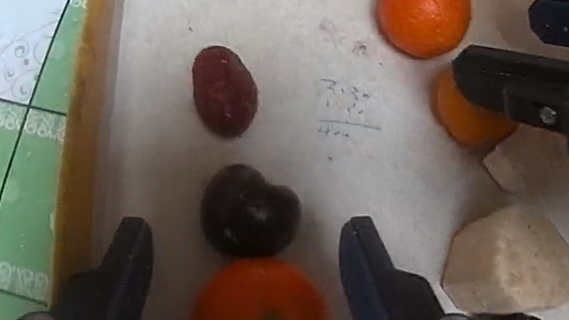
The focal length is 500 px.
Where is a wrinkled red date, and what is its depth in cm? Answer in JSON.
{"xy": [226, 99], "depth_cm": 14.9}
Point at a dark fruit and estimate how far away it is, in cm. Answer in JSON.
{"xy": [249, 217], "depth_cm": 13.0}
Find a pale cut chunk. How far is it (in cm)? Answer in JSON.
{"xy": [508, 261], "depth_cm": 12.0}
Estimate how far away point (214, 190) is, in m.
0.133
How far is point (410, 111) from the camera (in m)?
0.172
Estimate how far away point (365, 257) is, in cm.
9.8
